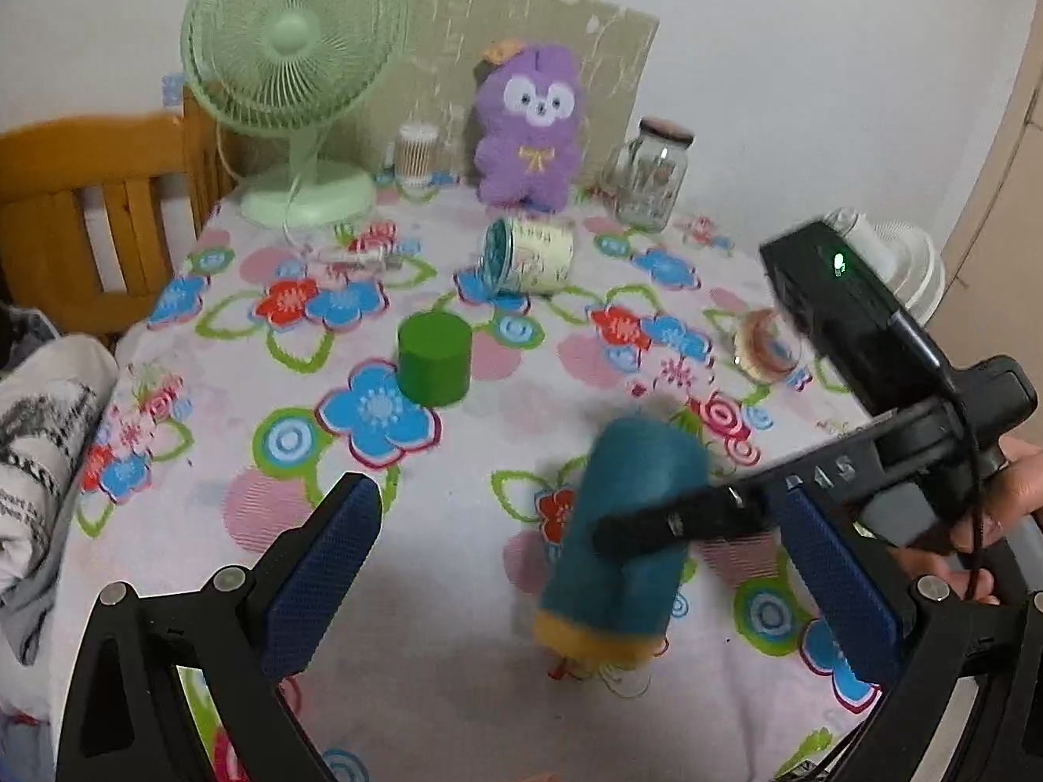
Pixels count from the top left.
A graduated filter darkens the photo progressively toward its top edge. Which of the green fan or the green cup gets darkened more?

The green fan.

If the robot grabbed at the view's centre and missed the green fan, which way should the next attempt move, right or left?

Left.

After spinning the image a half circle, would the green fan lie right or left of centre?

Right.

